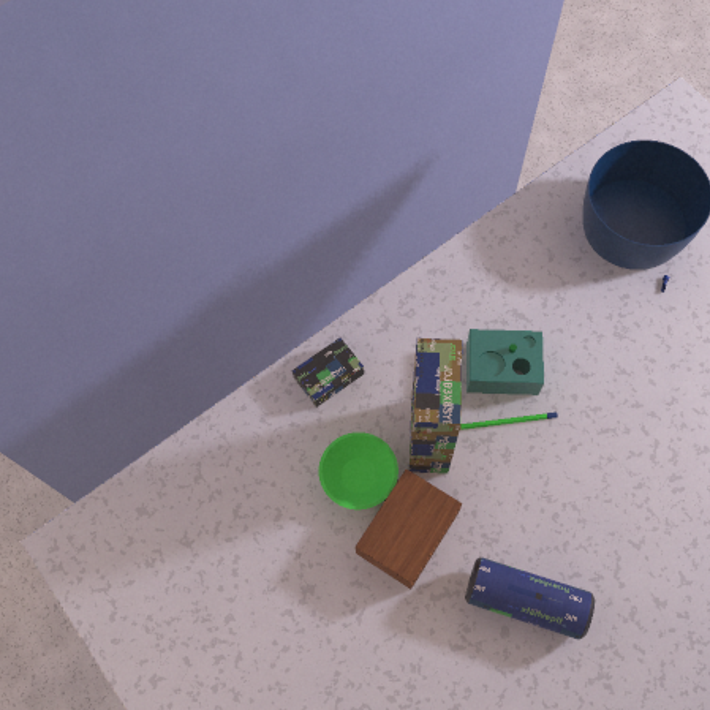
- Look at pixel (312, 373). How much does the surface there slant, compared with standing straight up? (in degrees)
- Approx. 90 deg
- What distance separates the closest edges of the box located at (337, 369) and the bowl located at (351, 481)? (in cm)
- Approx. 5.4 cm
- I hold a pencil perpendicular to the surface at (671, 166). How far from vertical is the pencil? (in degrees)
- Approx. 84 deg
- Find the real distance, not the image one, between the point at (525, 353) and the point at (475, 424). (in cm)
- Approx. 10.5 cm
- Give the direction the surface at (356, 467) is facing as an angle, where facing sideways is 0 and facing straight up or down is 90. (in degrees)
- Approx. 88 deg
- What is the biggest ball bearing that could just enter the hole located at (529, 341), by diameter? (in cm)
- Approx. 1.6 cm
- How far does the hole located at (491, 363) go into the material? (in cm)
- Approx. 0.4 cm
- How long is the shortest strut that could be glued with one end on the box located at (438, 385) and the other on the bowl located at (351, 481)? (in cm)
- Approx. 1.3 cm
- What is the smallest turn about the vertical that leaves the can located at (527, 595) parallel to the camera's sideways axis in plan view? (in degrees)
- Approx. 18 deg
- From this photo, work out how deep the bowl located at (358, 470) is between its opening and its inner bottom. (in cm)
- Approx. 2.3 cm
